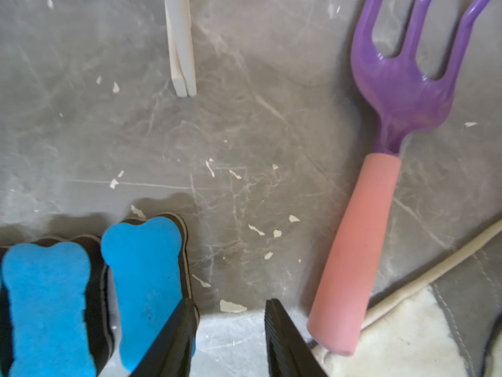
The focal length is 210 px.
- Current distance from fingertips to the blue eraser seen at column 143, row 249?
- 4.8 centimeters
- Does the end effector need a leftward or rightward shift to align with the pink handle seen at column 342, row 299?
- Right
- How much further along its pointing direction must the tool tip go to reach the level of the pink handle?
- 1.6 centimeters
